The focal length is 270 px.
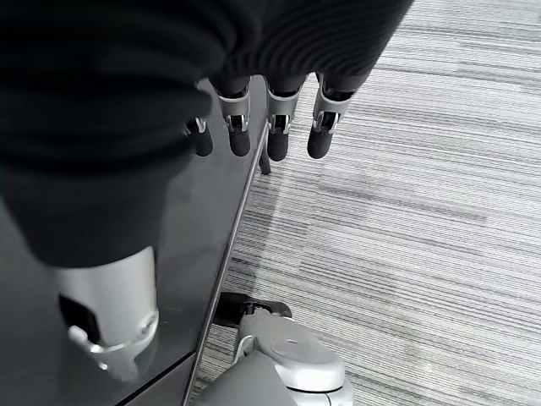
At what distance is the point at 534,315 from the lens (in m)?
0.45

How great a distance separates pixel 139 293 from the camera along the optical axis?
0.08 metres

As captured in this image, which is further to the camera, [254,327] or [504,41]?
[504,41]

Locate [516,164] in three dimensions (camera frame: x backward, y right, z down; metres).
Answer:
(-0.513, 0.502, -0.099)

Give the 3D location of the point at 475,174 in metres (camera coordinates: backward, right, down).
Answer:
(-0.521, 0.427, -0.080)

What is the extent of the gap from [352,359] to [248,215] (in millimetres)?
337

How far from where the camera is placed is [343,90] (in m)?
0.10

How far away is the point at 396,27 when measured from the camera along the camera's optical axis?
0.220 ft

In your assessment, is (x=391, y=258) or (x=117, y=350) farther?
(x=391, y=258)

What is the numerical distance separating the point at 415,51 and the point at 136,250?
2.511 feet

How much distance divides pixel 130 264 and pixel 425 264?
55.9 centimetres

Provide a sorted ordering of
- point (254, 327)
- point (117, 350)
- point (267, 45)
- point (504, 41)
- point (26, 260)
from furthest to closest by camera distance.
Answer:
point (504, 41)
point (254, 327)
point (26, 260)
point (117, 350)
point (267, 45)

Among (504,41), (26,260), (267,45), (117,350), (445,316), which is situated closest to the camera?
(267,45)

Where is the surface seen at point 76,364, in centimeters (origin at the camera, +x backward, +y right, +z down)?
(-16.7, -11.3, 9.4)

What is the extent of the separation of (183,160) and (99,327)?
56 mm

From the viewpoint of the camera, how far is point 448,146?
1.782ft

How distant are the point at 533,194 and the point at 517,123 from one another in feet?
0.49

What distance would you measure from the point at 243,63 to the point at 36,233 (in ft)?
0.21

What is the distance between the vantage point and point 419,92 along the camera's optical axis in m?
0.58

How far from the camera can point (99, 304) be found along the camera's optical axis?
7.3 centimetres

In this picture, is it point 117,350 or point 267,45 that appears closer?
point 267,45

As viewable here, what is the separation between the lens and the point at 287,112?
151mm

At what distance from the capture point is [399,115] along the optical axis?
0.58 metres
